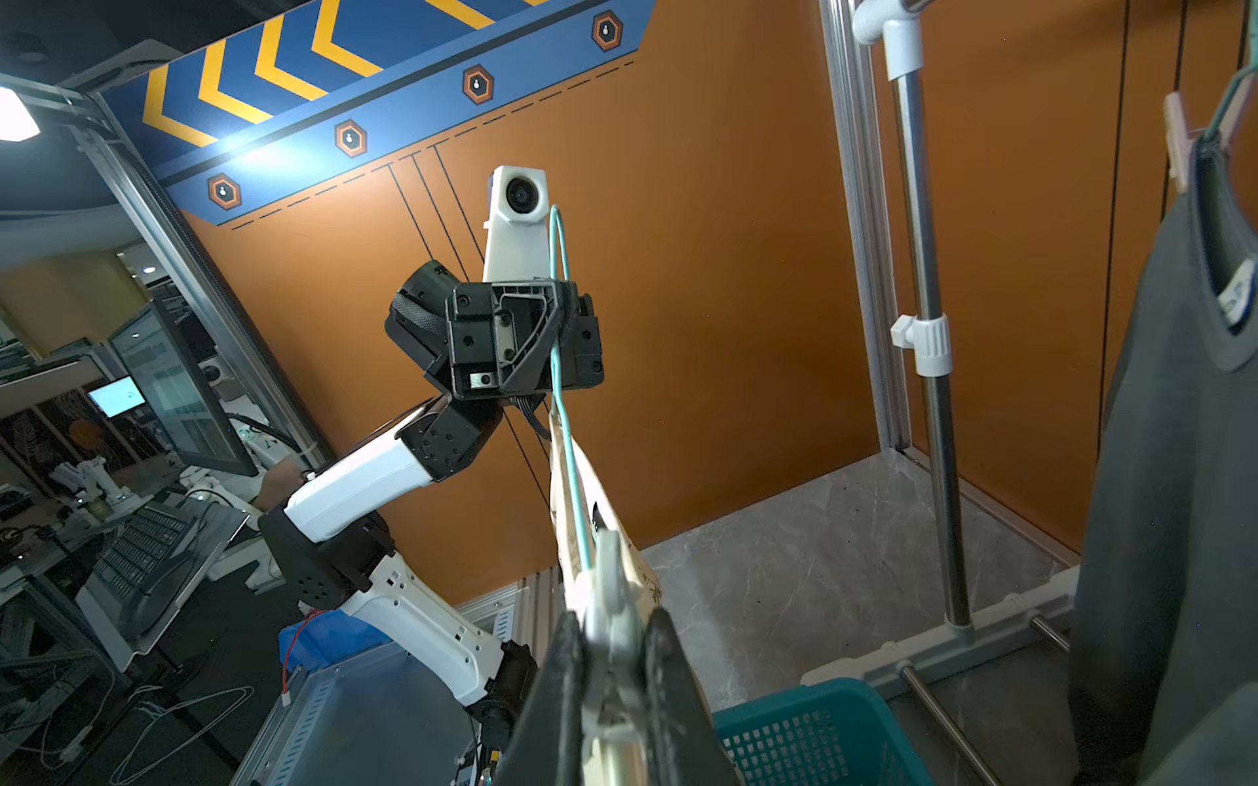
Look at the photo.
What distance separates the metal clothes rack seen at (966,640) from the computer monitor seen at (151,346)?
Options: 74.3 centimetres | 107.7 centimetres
107.7 centimetres
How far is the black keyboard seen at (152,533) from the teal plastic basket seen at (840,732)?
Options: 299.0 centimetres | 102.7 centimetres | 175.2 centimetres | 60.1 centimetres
102.7 centimetres
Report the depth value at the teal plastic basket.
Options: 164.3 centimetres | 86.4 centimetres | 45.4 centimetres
45.4 centimetres
